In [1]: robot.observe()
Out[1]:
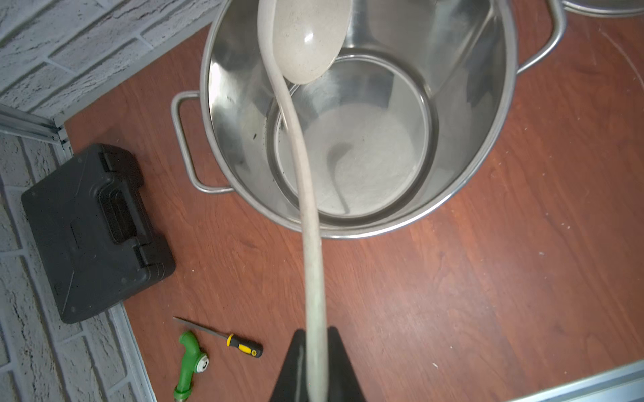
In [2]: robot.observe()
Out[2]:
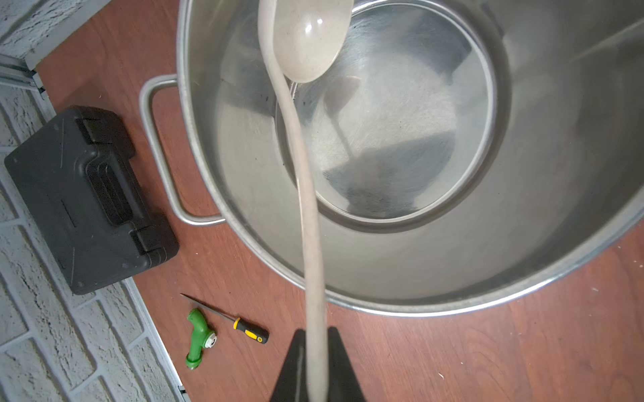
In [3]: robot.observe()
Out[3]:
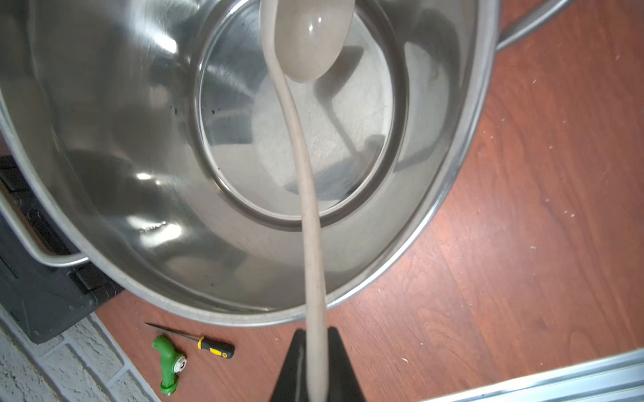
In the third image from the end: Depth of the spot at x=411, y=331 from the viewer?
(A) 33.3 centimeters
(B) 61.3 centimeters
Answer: (A) 33.3 centimeters
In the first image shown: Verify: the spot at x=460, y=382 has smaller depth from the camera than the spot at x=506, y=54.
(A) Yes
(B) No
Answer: (B) No
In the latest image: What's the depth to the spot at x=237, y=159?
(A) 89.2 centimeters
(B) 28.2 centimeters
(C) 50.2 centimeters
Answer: (B) 28.2 centimeters
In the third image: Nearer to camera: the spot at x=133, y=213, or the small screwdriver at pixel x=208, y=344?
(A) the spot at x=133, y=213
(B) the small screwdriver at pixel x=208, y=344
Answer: (A) the spot at x=133, y=213
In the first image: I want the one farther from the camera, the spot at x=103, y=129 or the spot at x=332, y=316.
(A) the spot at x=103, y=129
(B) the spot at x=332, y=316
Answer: (A) the spot at x=103, y=129
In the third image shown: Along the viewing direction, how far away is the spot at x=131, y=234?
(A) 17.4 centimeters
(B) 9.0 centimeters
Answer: (A) 17.4 centimeters
